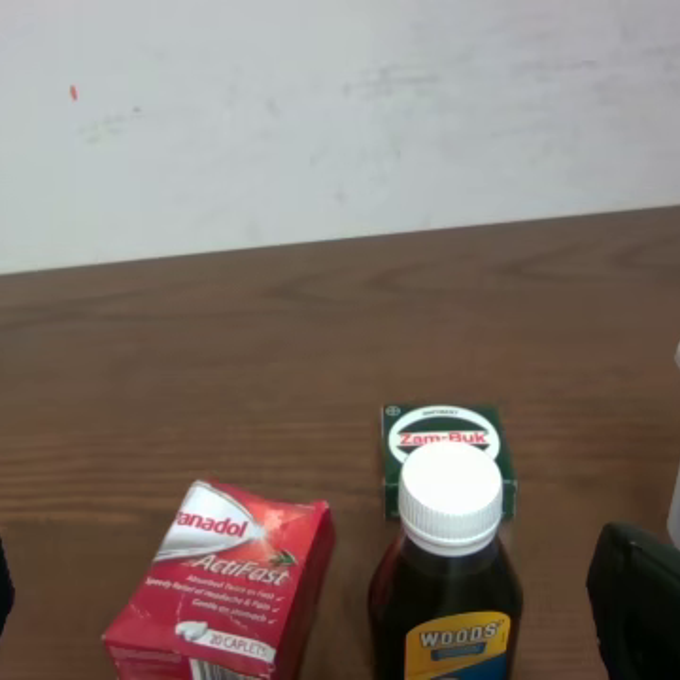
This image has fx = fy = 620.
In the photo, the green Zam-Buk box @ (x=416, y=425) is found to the right of the gripper.
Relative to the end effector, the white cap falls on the right.
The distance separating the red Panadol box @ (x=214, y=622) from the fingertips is 16.0 cm.
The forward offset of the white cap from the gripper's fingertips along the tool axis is 7.0 cm.
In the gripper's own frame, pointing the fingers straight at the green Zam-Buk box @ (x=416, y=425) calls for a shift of 7.1 cm to the right and 11.2 cm down.
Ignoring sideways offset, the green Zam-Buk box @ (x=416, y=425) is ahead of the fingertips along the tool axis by 20.4 cm.
